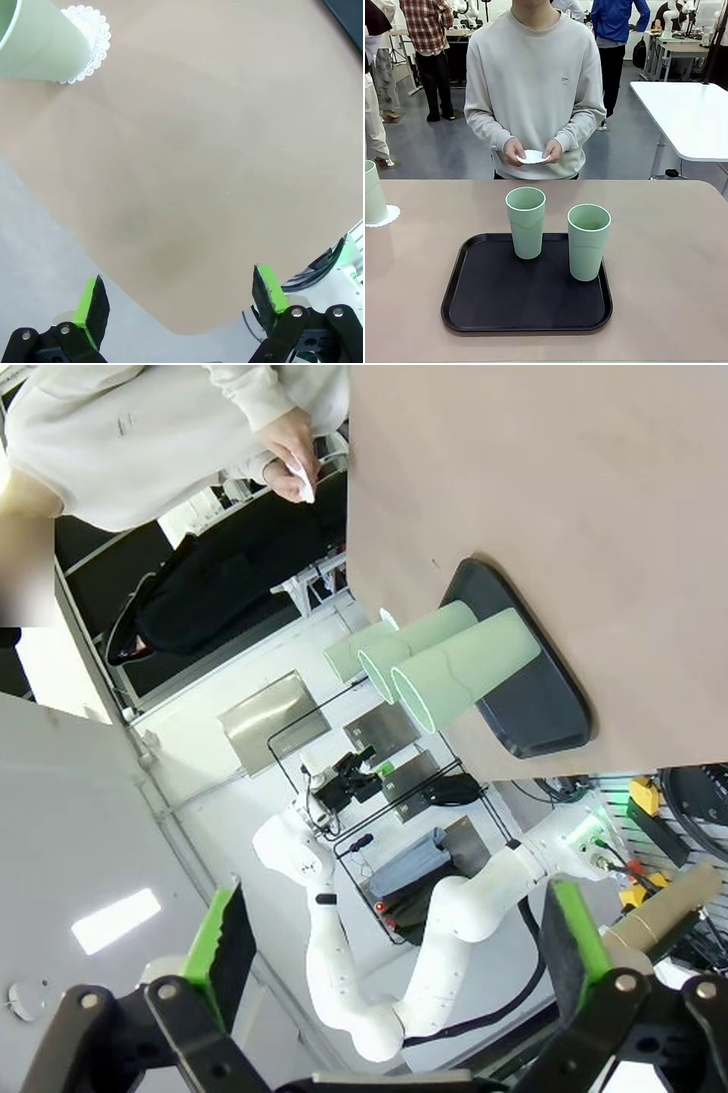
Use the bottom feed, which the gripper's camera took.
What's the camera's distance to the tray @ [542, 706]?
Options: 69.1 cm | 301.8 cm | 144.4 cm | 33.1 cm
69.1 cm
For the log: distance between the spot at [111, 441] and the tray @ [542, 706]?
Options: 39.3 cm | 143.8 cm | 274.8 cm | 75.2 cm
75.2 cm
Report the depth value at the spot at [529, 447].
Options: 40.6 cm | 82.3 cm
40.6 cm
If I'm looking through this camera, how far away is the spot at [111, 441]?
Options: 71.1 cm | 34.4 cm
71.1 cm
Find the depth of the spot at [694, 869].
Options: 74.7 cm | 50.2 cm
74.7 cm
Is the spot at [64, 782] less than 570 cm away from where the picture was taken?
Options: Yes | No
Yes
